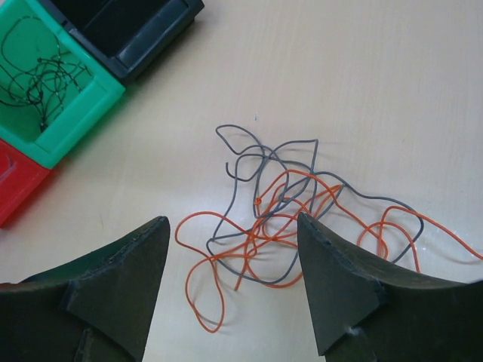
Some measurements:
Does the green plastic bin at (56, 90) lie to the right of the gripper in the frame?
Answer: no
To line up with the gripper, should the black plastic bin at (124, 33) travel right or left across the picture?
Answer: right
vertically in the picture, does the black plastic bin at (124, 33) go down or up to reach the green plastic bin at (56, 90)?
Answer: down
